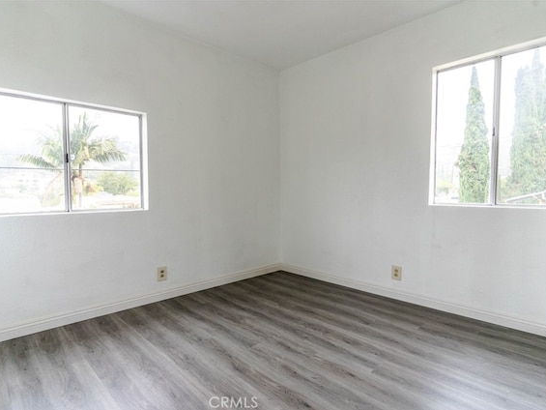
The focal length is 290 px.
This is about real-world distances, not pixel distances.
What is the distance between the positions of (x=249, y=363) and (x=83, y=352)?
116cm

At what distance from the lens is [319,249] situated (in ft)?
12.2

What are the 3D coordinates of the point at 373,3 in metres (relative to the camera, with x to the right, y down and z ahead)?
(0.87, -1.74, 2.52)

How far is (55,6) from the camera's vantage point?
7.64 feet

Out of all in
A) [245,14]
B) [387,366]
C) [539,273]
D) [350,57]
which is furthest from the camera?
[350,57]

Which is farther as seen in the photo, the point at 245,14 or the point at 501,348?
the point at 245,14

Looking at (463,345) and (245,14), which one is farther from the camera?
(245,14)

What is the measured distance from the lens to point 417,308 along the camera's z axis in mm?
2740

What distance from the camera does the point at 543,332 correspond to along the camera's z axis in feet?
7.19

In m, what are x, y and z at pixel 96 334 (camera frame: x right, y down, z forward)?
(-1.37, 1.00, 2.28)

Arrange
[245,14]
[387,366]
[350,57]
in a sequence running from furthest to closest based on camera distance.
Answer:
[350,57]
[245,14]
[387,366]

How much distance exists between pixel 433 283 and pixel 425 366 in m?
1.13

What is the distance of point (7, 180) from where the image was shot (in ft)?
7.36

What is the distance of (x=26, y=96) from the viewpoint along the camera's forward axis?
2.30 metres

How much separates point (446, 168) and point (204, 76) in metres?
2.69

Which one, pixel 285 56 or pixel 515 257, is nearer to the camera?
pixel 515 257

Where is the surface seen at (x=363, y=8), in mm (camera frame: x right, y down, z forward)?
(803, -1740, 2582)

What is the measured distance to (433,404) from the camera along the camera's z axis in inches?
59.2

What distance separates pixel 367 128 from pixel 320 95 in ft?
2.65

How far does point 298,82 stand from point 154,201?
2364mm

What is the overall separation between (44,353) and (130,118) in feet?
6.75

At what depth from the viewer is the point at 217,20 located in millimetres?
2784

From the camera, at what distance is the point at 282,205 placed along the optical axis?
4.14 m
